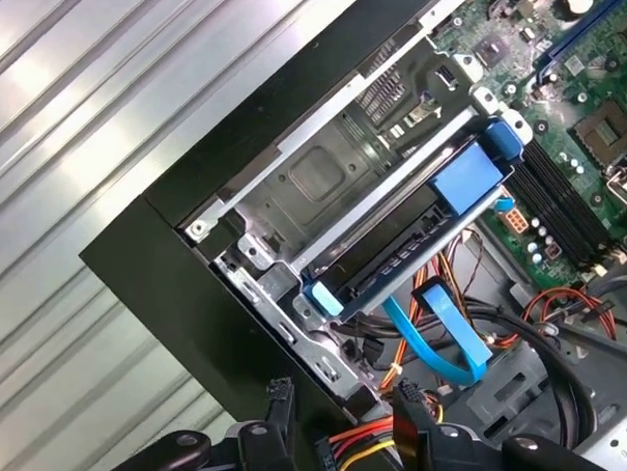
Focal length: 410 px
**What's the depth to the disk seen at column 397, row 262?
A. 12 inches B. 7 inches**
B

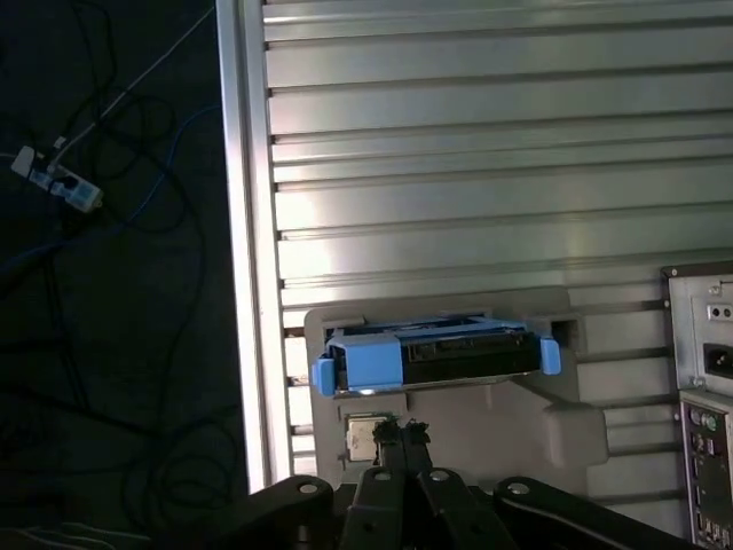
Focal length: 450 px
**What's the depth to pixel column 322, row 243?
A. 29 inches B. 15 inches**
B

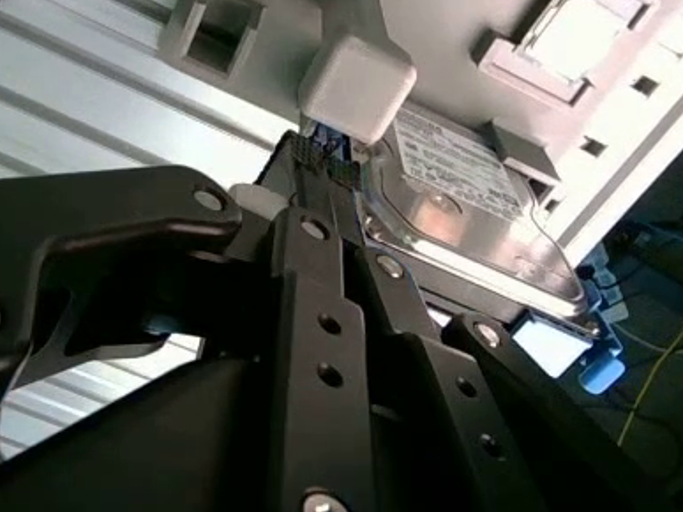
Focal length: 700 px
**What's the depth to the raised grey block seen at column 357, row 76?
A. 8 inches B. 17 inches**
A

